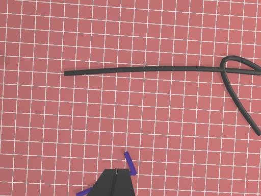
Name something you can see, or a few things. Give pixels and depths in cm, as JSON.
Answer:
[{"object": "hex key", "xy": [131, 171], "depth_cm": 24.9}]

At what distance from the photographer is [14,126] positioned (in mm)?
249

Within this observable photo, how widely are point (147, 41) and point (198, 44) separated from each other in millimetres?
67

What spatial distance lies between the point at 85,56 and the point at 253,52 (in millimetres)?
224

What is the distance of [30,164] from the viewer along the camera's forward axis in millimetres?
250

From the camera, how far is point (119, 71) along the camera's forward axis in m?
0.246

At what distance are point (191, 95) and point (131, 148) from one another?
105 mm

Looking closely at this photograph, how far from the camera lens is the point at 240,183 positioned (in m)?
0.258

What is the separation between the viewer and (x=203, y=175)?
25.6 centimetres

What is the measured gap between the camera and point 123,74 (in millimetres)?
252

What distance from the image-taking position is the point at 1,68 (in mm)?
247

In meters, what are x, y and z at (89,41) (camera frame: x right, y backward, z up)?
(-0.053, -0.250, 0.074)

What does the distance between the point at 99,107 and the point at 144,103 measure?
0.197 feet

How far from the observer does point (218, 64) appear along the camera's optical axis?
0.836 feet

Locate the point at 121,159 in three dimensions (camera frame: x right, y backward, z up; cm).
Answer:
(-1.2, -25.3, -8.1)
